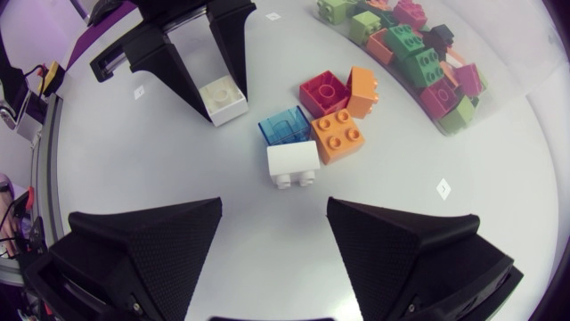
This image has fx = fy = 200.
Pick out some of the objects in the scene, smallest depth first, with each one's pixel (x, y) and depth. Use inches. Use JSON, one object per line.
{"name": "pink toy brick", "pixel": [405, 12], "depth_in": 4.3}
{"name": "green toy brick", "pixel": [424, 69], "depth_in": 5.3}
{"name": "green toy brick", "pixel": [387, 20], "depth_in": 5.3}
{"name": "green toy brick", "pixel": [401, 39], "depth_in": 5.4}
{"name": "pink toy brick", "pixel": [438, 99], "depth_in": 5.4}
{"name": "orange toy brick", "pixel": [336, 135], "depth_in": 5.6}
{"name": "orange toy brick", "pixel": [362, 83], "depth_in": 5.6}
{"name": "translucent blue toy brick", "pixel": [289, 126], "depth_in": 5.8}
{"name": "red toy brick", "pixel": [323, 94], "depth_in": 6.4}
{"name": "green toy brick", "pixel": [363, 24], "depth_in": 6.5}
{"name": "orange toy brick", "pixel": [376, 45], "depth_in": 6.8}
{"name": "green toy brick", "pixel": [334, 12], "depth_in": 7.3}

